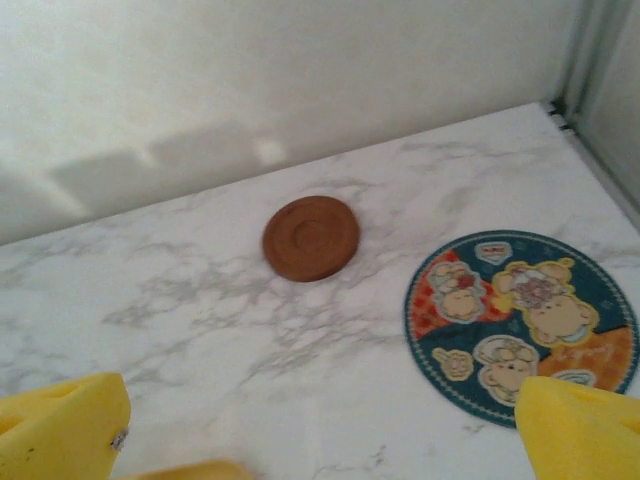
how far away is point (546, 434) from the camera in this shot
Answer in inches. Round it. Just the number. 3
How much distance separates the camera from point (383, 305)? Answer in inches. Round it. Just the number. 15
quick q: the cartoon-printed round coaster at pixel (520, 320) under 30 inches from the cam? Yep
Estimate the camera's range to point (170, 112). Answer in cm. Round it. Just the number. 45
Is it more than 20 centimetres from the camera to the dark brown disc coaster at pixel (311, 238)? Yep
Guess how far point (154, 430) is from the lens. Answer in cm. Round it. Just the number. 36
